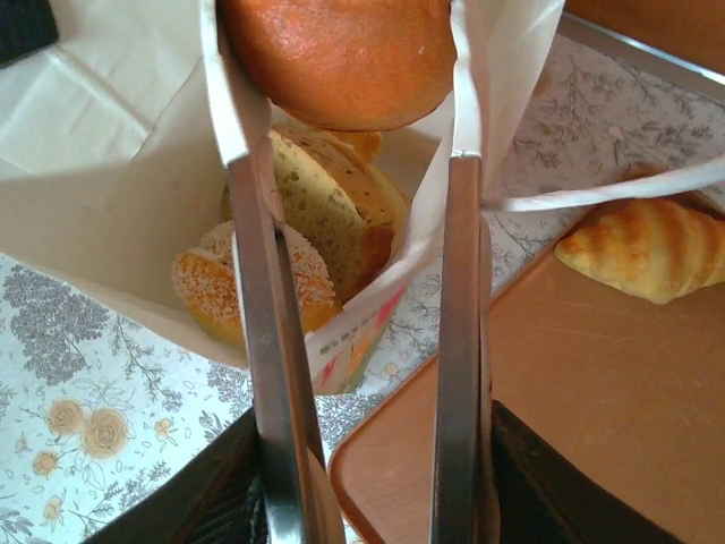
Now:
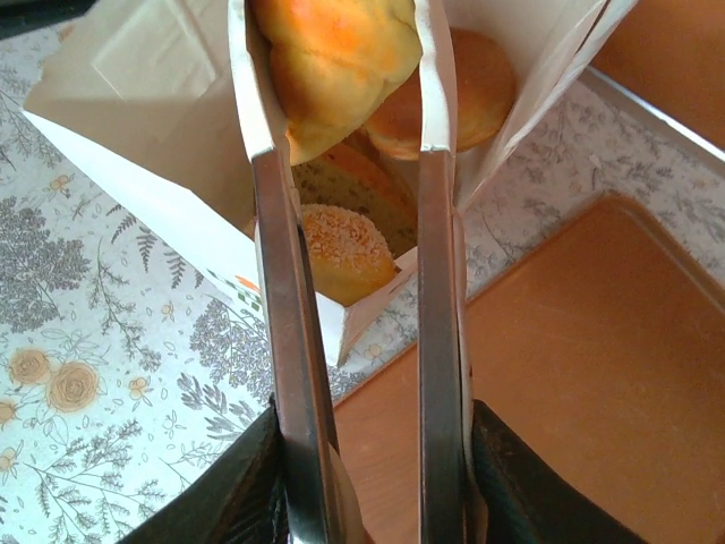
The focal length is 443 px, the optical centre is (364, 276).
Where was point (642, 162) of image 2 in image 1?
[673, 125]
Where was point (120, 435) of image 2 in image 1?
[151, 477]
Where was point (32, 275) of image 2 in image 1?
[60, 329]
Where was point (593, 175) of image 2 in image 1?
[615, 149]
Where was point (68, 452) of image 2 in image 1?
[106, 497]
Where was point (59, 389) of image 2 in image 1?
[93, 436]
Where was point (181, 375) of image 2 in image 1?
[202, 413]
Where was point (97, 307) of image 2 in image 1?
[120, 353]
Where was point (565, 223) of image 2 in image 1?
[588, 208]
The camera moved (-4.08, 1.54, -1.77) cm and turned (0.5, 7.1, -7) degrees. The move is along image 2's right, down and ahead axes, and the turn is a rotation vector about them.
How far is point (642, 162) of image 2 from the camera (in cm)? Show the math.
In image 1: (673, 125)
Lens distortion: small
Corrected for the turn = (673, 125) rotated by (-0.5, -7.1, 7) degrees = (611, 173)
Shift in x = 611 - 642 = -31 px
Pixels from centre = 611 - 364 = 247 px
Depth = (focal length * move right - pixels from centre * move ahead) / shift = (443 * (-4.08) - 247 * (-1.77)) / (-31) = (-1807.44 - (-437.19)) / (-31) = -1370.25 / (-31) = 44.2 cm
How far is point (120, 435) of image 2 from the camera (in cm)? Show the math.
In image 1: (151, 477)
Lens distortion: small
Corrected for the turn = (151, 477) rotated by (-0.5, -7.1, 7) degrees = (52, 464)
Shift in x = 52 - 120 = -68 px
Pixels from centre = 52 - 364 = -312 px
Depth = (focal length * move right - pixels from centre * move ahead) / shift = (443 * (-4.08) - (-312) * (-1.77)) / (-68) = (-1807.44 - 552.24) / (-68) = -2359.68 / (-68) = 34.7 cm
